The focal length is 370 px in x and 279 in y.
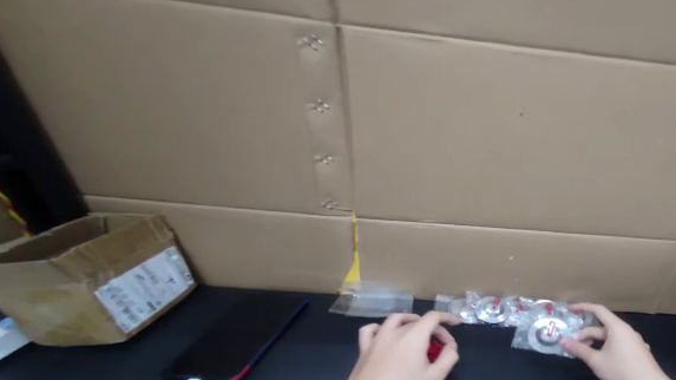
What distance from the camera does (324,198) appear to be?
0.512m

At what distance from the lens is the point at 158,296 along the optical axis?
1.891 ft

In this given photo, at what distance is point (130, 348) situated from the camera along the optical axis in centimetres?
52.4

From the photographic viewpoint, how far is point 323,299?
1.867 feet

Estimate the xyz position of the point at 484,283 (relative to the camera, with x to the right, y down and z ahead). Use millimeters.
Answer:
(200, 180, 506)

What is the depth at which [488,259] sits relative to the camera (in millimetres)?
489

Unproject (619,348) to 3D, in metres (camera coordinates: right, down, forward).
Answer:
(0.270, 0.214, 0.284)

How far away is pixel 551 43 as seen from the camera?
347mm

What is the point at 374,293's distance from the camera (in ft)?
1.850

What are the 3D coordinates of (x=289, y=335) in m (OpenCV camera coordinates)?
(-0.060, 0.237, 0.500)

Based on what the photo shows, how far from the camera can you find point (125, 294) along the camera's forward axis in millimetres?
544

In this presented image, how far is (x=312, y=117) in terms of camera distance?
46.5cm

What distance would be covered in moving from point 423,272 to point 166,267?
0.320 m

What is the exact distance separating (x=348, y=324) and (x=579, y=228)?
14.17 inches
